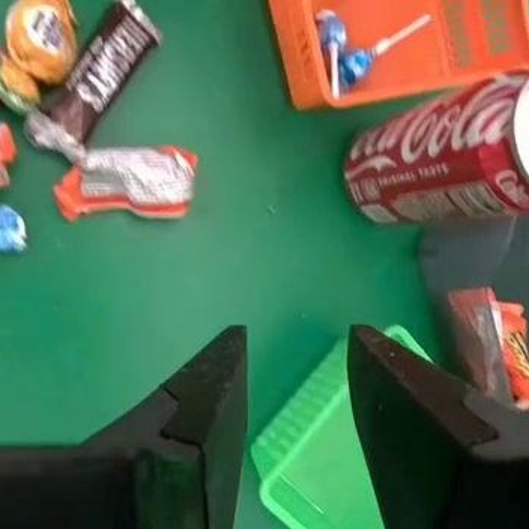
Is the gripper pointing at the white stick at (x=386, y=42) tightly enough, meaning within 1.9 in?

no

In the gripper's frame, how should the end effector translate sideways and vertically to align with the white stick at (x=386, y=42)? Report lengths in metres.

right 0.076 m; up 0.082 m

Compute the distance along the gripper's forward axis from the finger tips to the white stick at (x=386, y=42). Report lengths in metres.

approximately 0.244 m

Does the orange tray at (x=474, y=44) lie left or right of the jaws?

right

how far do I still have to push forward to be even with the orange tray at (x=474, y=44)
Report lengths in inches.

approximately 9.7 in

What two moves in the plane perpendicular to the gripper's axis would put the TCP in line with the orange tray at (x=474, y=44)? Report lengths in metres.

right 0.134 m; up 0.082 m

